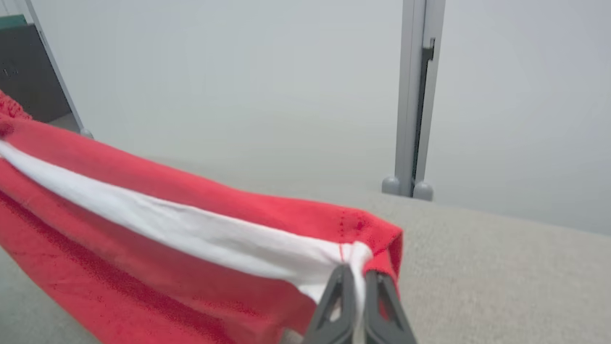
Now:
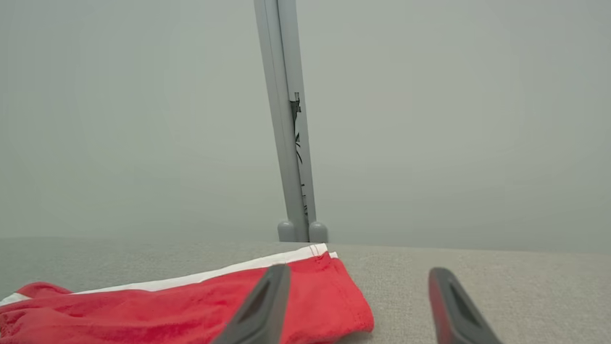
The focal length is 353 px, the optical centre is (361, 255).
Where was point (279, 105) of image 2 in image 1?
[410, 51]
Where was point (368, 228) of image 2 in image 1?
[476, 197]
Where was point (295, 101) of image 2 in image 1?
[429, 48]
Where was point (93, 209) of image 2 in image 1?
[212, 140]
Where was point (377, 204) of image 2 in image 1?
[493, 172]
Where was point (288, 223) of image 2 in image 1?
[393, 179]
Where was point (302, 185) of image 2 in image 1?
[416, 141]
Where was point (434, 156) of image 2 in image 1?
[573, 126]
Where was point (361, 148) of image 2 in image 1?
[490, 108]
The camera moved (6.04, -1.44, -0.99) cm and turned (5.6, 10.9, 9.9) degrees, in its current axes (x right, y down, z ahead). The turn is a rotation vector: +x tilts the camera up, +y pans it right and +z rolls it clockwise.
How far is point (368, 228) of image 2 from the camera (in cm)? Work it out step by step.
Same point in image 1: (476, 197)
Lens distortion: small
Without the rotation = (476, 197) rotated by (-5.6, -10.9, -9.9) degrees = (397, 221)
Parallax in x = 397 − 368 = 29 px
Pixels from centre = 397 − 361 = 36 px
Depth = (focal length × move right − pixels from centre × move ahead) ÷ parallax = (353 × 6.04 − 36 × (-0.99)) ÷ 29 = (2132.12 − (-35.64)) ÷ 29 = 2167.76 ÷ 29 = 74.8 cm
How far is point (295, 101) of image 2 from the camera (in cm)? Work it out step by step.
Same point in image 1: (429, 48)
Lens distortion: small
Without the rotation = (429, 48) rotated by (-5.6, -10.9, -9.9) degrees = (328, 91)
Parallax in x = 328 − 295 = 33 px
Pixels from centre = 328 − 361 = -33 px
Depth = (focal length × move right − pixels from centre × move ahead) ÷ parallax = (353 × 6.04 − (-33) × (-0.99)) ÷ 33 = (2132.12 − 32.67) ÷ 33 = 2099.45 ÷ 33 = 63.6 cm
